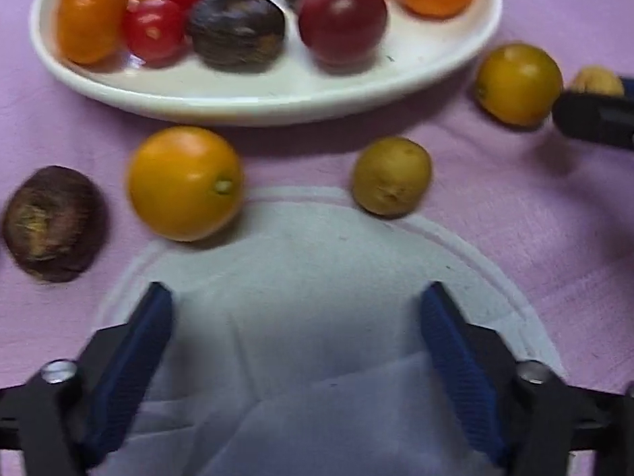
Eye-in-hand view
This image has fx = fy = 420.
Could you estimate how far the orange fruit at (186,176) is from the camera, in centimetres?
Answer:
The orange fruit at (186,176) appears at a camera distance of 11.6 centimetres.
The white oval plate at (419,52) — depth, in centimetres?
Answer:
In camera coordinates, the white oval plate at (419,52) has a depth of 18.4 centimetres.
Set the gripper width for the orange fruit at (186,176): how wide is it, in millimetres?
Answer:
Measured across, the orange fruit at (186,176) comes to 36 millimetres.
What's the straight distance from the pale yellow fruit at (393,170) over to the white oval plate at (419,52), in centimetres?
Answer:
The pale yellow fruit at (393,170) and the white oval plate at (419,52) sit about 8.4 centimetres from each other.
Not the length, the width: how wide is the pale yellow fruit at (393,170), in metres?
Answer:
The physical width of the pale yellow fruit at (393,170) comes out to 0.025 metres.
